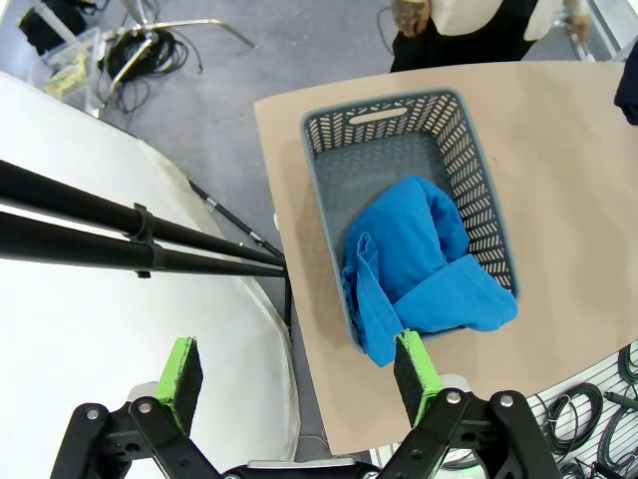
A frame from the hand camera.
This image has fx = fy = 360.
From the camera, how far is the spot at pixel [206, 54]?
Somewhere near 1.555 m.
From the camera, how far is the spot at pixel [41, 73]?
Somewhere near 1.560 m.
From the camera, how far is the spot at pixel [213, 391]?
Somewhere near 0.742 m.
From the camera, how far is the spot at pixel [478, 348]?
Somewhere near 0.522 m.
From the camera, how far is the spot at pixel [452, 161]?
Somewhere near 0.510 m.
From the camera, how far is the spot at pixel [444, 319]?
Somewhere near 0.376 m.
